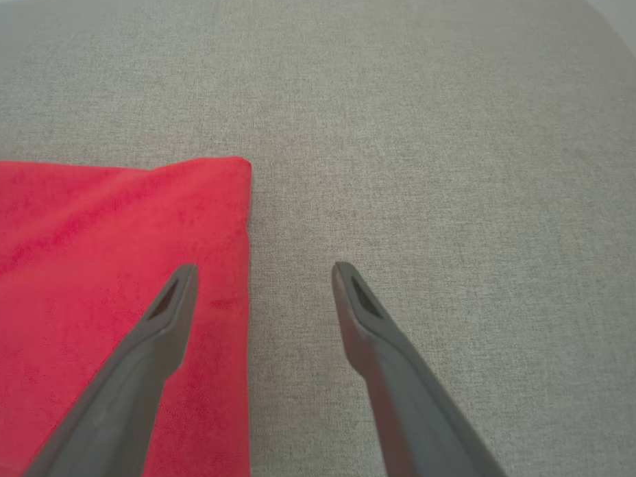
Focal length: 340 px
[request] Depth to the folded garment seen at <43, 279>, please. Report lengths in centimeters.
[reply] 14.7 cm.
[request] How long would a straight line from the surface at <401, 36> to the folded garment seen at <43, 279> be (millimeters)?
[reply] 302 mm.
